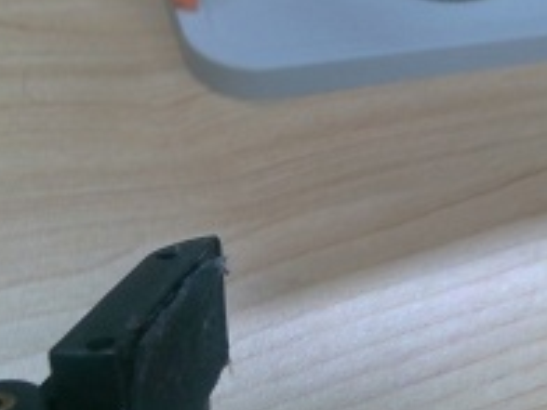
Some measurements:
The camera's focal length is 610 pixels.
How far does the spot at pixel column 447, row 32 lie from the point of view of this shot? I need it in millimetres. Roughly is fine. Say it as you would aloud. Two hundred seven millimetres
Find the real distance, not the image one, between the spot at pixel column 71, row 107 and the spot at pixel column 118, row 366. I need it in millimetres. Roughly is fine. Say it as you would aloud. One hundred thirty-seven millimetres
Give the depth of the spot at pixel column 188, row 319 relative to the camera. I need it in millimetres. Roughly is fine. Say it as you would aloud. Eighty-three millimetres
Looking from the camera, how much further away is the spot at pixel column 280, row 85 than the spot at pixel column 118, row 366? I need it in millimetres. Roughly is fine. Say it as you would aloud. One hundred twenty-six millimetres
Is the spot at pixel column 341, row 20 less than 400 millimetres out from the lens? True or false? True
